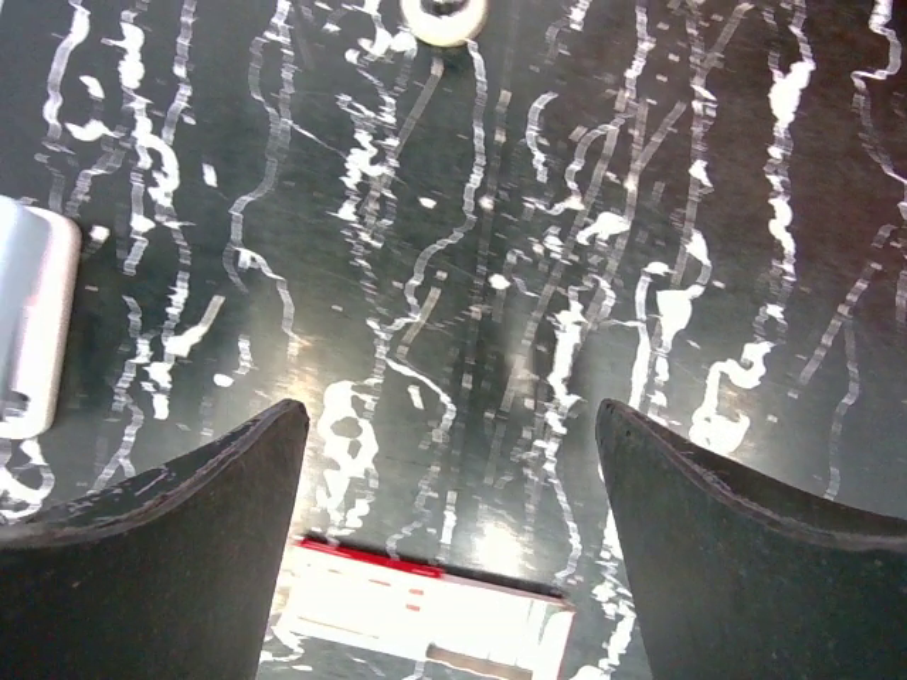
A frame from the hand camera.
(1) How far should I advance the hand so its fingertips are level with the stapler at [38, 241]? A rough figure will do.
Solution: Close to 11 centimetres.
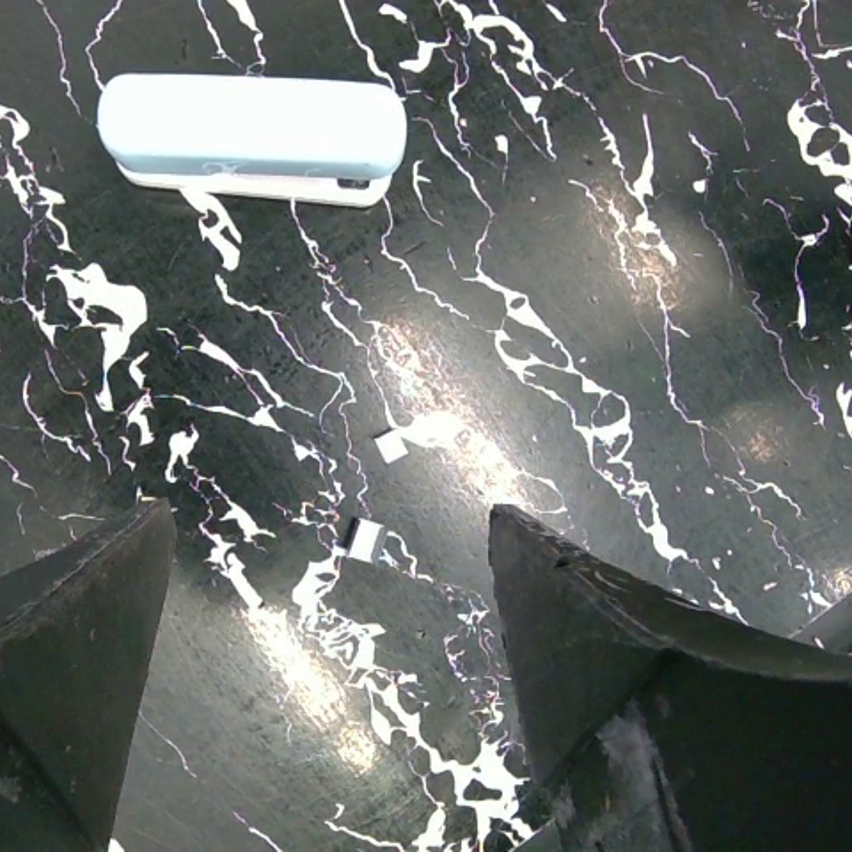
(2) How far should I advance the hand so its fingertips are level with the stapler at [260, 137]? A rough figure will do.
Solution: Close to 14 centimetres.
